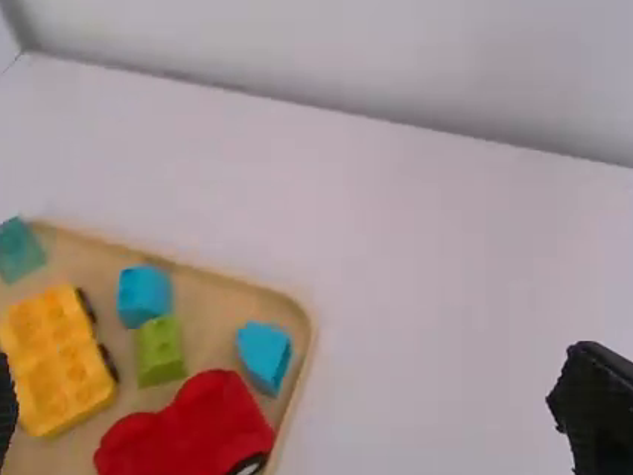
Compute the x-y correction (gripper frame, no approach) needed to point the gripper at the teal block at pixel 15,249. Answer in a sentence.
To line the gripper up with the teal block at pixel 15,249 in its own frame, it should move 20.0 cm left and 17.2 cm down.
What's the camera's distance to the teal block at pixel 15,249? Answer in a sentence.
Looking through the camera, the teal block at pixel 15,249 is about 43.1 cm away.
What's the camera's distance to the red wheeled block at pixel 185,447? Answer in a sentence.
Looking through the camera, the red wheeled block at pixel 185,447 is about 32.6 cm away.
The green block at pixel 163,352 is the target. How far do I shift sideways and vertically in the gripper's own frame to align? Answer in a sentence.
To center the green block at pixel 163,352 on the tool axis, the gripper moves 7.6 cm left and 19.1 cm down.
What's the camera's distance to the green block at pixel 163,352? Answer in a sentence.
Looking through the camera, the green block at pixel 163,352 is about 36.3 cm away.
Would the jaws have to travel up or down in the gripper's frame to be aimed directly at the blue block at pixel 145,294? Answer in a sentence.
For pointing at the blue block at pixel 145,294, the required vertical shift in the gripper's own frame is down.
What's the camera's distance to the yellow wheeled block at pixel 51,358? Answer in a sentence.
Looking through the camera, the yellow wheeled block at pixel 51,358 is about 36.8 cm away.
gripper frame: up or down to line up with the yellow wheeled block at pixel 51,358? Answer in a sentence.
In the gripper's own frame, pointing straight at the yellow wheeled block at pixel 51,358 requires the gripper to move down.
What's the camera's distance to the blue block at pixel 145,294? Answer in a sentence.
Looking through the camera, the blue block at pixel 145,294 is about 39.0 cm away.
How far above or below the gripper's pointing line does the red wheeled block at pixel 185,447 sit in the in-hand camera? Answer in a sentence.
To line the gripper up with the red wheeled block at pixel 185,447 in its own frame, it must move 21.2 cm down.
